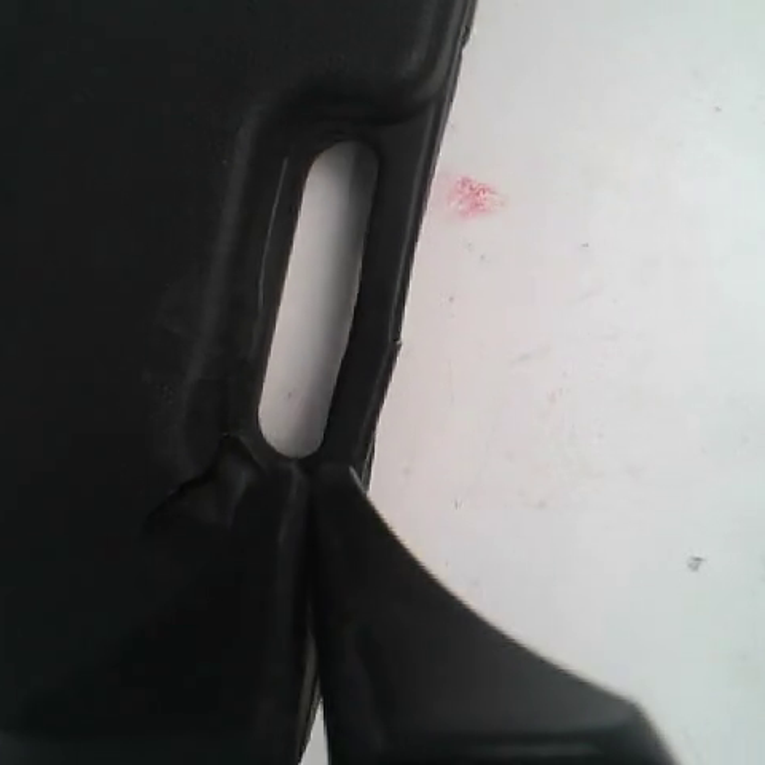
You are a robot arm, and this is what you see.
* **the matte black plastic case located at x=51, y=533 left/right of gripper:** Left
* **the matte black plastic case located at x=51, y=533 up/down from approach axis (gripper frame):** Down 2.0 inches
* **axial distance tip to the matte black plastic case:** 3.5 inches
